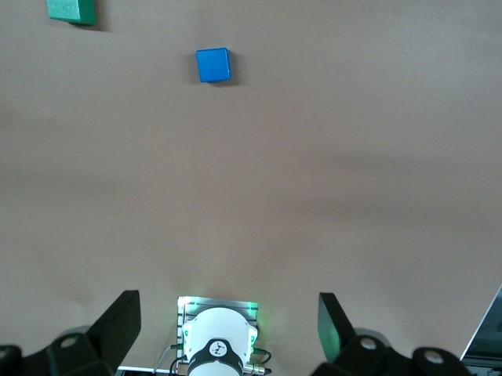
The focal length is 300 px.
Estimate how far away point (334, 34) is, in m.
0.52
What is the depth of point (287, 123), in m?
0.57
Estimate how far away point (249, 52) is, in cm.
52.8
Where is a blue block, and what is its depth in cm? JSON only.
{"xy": [213, 64], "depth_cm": 49.2}
